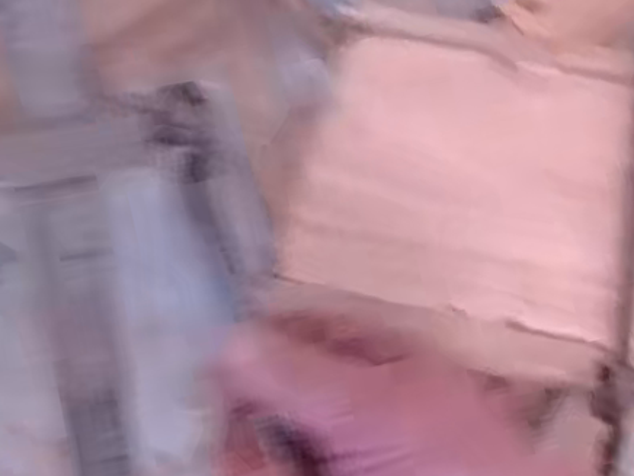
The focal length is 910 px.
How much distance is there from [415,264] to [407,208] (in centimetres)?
4.9

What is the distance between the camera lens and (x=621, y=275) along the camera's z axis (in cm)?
69.0

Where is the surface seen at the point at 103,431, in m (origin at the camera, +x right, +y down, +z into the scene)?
(-0.070, 0.064, 0.314)

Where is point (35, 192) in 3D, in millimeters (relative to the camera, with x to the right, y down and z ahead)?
(-78, -13, 269)

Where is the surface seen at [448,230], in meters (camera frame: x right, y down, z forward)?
(0.107, -0.006, 0.732)

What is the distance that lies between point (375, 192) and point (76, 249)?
480 mm

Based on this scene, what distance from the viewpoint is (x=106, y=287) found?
29.9 cm

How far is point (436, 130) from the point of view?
774 millimetres

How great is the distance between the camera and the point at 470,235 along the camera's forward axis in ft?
2.389

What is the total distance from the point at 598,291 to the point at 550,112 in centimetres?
17.7

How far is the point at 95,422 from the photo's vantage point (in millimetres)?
314

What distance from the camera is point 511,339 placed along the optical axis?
0.693 metres

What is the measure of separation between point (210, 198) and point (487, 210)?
0.471 meters

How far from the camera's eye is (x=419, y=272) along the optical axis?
0.723m

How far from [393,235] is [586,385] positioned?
19.4 cm

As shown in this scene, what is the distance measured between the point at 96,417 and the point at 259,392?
6.5 centimetres

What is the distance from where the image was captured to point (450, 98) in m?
0.789

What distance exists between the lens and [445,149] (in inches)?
30.02
